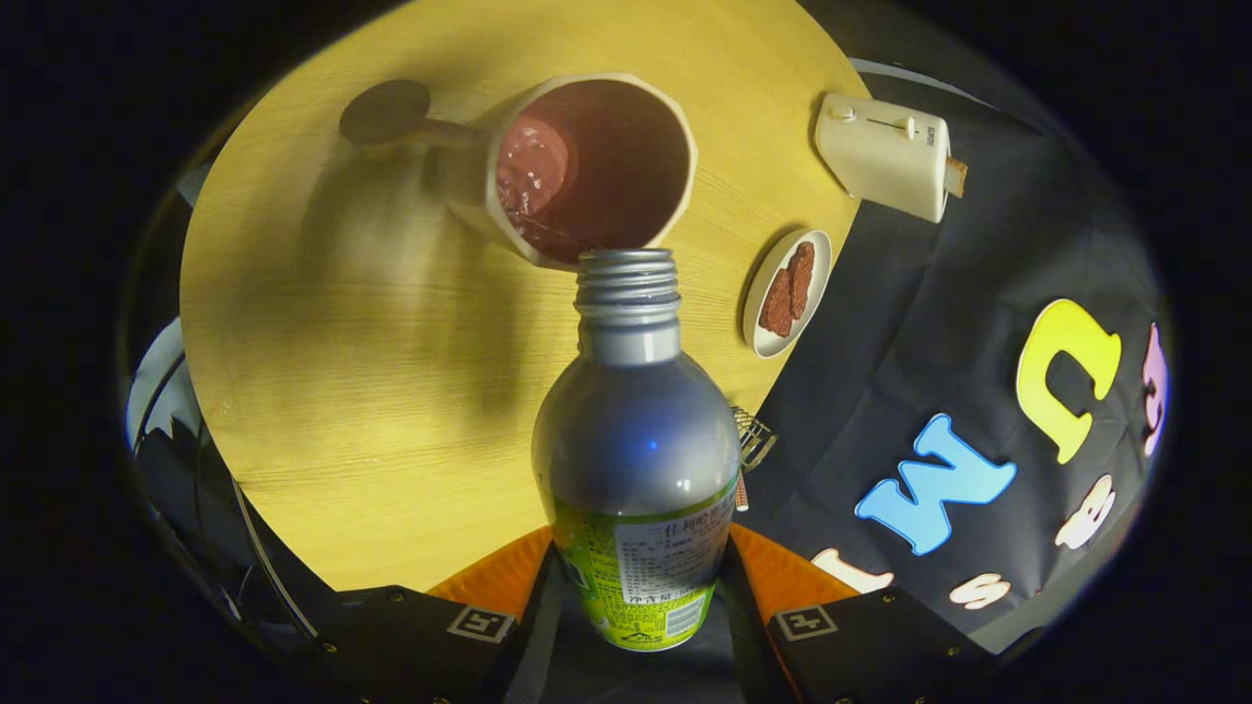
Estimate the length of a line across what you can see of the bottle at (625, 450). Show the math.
Real size ≈ 5.6 cm
Endpoints: (533, 450), (739, 450)
Apparent size = 739 − 533 = 206 px
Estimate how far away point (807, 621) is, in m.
0.07
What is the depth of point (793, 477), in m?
0.78
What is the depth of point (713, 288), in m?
0.35
